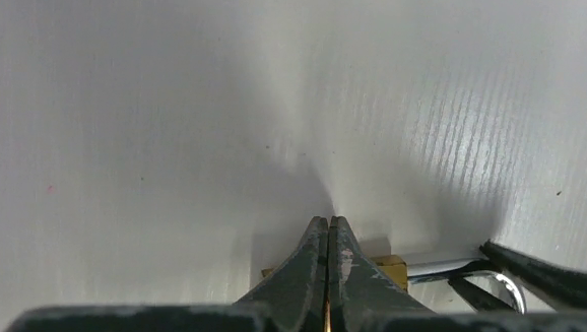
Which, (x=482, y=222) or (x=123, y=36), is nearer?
(x=123, y=36)

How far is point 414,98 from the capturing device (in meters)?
0.148

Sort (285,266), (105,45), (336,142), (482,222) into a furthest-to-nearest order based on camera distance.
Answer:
(482,222)
(336,142)
(105,45)
(285,266)

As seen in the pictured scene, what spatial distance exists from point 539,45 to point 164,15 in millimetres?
130

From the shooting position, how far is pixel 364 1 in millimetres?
137

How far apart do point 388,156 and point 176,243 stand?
0.249 feet

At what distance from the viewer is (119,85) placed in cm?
12.8

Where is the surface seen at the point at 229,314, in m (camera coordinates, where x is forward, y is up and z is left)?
(0.034, -0.011, 0.005)

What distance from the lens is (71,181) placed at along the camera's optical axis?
0.131 meters

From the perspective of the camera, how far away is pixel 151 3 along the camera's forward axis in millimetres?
125

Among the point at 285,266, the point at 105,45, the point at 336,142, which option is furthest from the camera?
the point at 336,142

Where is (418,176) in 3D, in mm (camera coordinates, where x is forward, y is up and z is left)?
(156, -4, -46)

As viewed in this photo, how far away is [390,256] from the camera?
16.0 centimetres

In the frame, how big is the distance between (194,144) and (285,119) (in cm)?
2.9

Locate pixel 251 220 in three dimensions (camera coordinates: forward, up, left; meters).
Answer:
(0.146, -0.018, 0.013)

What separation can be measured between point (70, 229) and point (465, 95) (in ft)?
0.444

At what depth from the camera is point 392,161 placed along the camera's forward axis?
0.152 meters

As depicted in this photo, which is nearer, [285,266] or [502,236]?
[285,266]

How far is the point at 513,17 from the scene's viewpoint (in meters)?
0.150

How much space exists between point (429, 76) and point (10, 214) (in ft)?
0.441

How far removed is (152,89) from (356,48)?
0.208ft

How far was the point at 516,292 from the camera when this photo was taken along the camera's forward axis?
0.169 meters

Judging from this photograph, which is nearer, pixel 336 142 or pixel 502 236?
pixel 336 142
